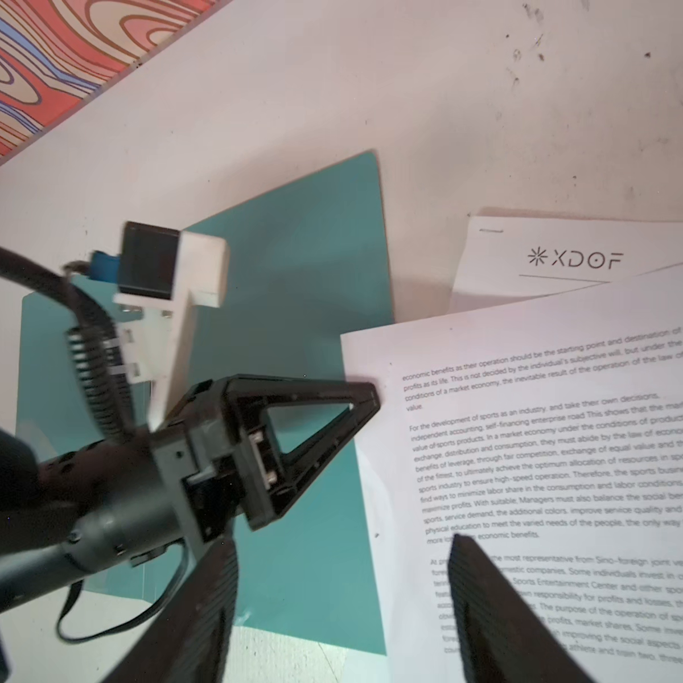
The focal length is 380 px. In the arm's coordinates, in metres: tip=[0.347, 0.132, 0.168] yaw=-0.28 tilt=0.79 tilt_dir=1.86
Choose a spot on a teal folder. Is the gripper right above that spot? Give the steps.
Teal folder: at (310, 290)
Going straight down, the gripper lands at: (454, 473)
Gap right in the picture ≈ -0.099 m
Gap up in the picture ≈ 0.118 m
Picture right, in the arm's axes = (cos(yaw), sin(yaw)) = (cos(-0.28), sin(-0.28)) = (0.961, -0.276)
Picture up, in the arm's axes = (-sin(yaw), cos(yaw)) = (0.276, 0.961)
Move = gap right × picture right + gap up × picture up = -0.099 × (0.961, -0.276) + 0.118 × (0.276, 0.961) = (-0.063, 0.141) m
New position = tip + move = (0.347, 0.132) + (-0.063, 0.141) = (0.284, 0.273) m
Length of the move = √((-0.063)² + 0.141²) = 0.154 m
Lined up (within 0.02 m)? 0.154 ≥ 0.02, so no
